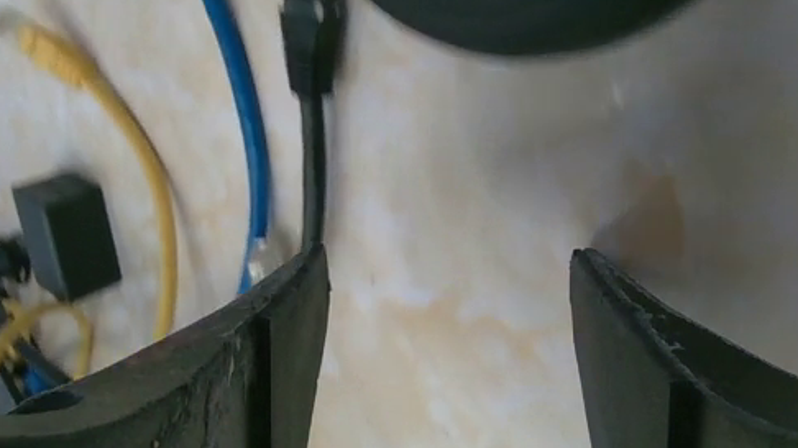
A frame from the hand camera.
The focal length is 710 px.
### Exceeds 3 inches in width: the black switch box?
no

### If I'm looking through this camera, how far away is the black switch box? Use inches.
11.7

### Next: overall length of the black switch box. Use inches.
2.1

